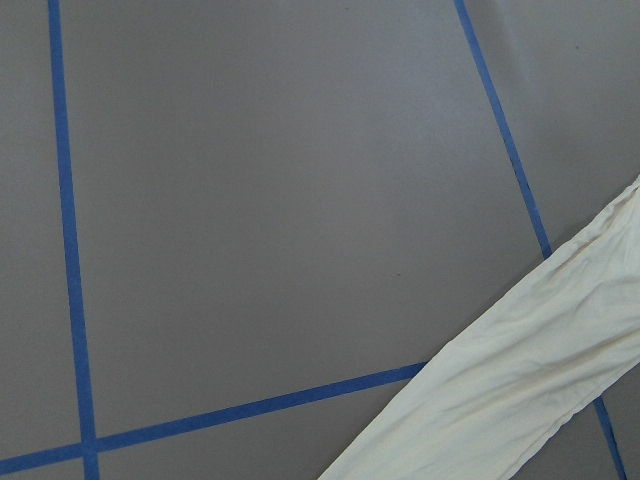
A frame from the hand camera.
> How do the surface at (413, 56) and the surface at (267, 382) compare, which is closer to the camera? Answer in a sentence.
From the camera's viewpoint, the closer of the surface at (413, 56) and the surface at (267, 382) is the surface at (267, 382).
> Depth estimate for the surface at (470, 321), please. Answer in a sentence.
The distance between the lens and the surface at (470, 321) is 39.7 cm.
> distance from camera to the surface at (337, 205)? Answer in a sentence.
The range from the camera to the surface at (337, 205) is 40.8 cm.
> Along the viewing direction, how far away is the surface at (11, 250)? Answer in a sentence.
As far as I can tell, the surface at (11, 250) is 35.8 cm from the camera.
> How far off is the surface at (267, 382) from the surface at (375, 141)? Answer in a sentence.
The vector from the surface at (375, 141) to the surface at (267, 382) has a length of 23.3 cm.
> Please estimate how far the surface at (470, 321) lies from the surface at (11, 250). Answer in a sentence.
The real-world distance between the surface at (470, 321) and the surface at (11, 250) is approximately 37.4 cm.
